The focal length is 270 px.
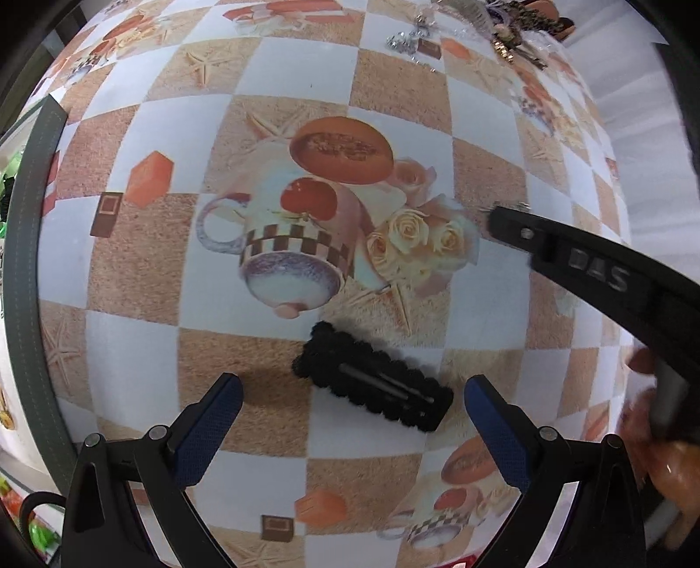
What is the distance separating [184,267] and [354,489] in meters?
0.150

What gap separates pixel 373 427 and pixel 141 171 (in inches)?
7.43

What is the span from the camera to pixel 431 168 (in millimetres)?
137

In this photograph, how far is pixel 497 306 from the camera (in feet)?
0.484

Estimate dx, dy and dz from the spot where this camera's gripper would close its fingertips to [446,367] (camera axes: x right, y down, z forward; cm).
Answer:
(5.1, 0.3, 0.9)

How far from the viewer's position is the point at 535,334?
15.7 centimetres

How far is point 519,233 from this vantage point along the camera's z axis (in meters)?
0.115

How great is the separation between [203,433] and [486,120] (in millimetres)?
243

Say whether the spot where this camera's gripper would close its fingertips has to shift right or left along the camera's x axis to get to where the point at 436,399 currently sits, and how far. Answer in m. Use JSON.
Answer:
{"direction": "right", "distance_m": 0.043}

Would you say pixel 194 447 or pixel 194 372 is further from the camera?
pixel 194 372

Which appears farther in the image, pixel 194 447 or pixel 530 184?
pixel 530 184

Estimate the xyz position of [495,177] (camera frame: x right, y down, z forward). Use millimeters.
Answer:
(94, -81, 148)

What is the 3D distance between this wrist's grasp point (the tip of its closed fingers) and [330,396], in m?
0.018

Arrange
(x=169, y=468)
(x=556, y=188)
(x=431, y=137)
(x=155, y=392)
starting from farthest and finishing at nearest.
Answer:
(x=556, y=188) → (x=431, y=137) → (x=155, y=392) → (x=169, y=468)

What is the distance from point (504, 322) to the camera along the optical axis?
0.489 feet

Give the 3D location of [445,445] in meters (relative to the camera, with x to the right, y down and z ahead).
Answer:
(0.057, 0.090, 0.141)

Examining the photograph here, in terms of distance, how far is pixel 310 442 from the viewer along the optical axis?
0.404 feet

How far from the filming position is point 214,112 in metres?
0.109

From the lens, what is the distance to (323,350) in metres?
0.117

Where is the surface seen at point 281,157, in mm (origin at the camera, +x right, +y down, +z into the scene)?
(-36, -70, 119)

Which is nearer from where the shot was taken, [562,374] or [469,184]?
[469,184]

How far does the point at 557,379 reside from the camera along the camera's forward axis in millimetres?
166

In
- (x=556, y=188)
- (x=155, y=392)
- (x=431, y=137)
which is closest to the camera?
(x=155, y=392)

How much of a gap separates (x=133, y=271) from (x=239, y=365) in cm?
7.4

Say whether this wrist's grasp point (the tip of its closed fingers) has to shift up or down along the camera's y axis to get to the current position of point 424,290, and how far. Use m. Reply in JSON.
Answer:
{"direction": "up", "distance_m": 0.039}

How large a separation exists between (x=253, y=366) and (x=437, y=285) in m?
0.101

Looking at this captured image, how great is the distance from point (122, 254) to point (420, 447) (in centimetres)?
19.6
